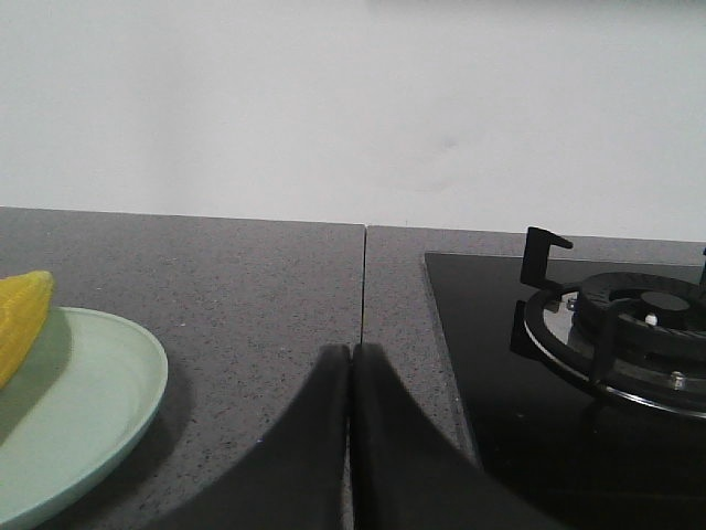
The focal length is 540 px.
**Question:** Work out how far the spot at pixel 184,320 is from the camera's viewpoint.
**Answer:** 0.394 m.

**Question:** Which of the spot at pixel 424,488 and the spot at pixel 531,202 is the camera farther from?
**Answer:** The spot at pixel 531,202.

**Question:** does the spot at pixel 674,246 exceed 0.26 m in distance from the camera
**Answer:** Yes.

**Question:** The spot at pixel 404,89: less than 0.33 m from camera?
**Answer:** No.

